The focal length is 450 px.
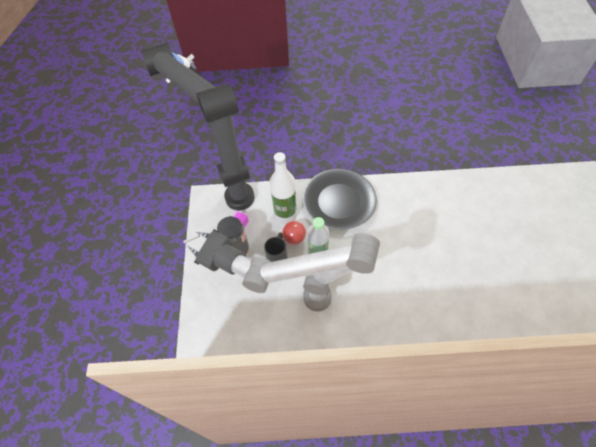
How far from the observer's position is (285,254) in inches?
52.52

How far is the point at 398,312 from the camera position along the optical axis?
1309 mm

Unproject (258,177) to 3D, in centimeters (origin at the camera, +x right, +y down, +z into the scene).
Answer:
(-22.3, -25.7, 250.7)

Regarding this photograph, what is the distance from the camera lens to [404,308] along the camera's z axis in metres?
1.315

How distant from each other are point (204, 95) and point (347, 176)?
63.1 cm

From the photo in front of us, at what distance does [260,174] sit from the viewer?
251.8cm

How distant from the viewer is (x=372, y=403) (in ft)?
3.811

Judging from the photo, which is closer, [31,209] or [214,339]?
[214,339]

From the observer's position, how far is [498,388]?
1.073 meters

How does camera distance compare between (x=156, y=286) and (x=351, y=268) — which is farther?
(x=156, y=286)

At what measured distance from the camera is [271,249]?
1.386 m

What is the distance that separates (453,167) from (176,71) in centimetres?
176.0

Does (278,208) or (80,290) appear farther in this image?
(80,290)

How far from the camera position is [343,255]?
1015mm

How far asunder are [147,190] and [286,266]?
5.425 feet

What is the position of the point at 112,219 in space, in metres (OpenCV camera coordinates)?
(-0.994, -0.022, 2.394)

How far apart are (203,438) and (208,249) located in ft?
3.442
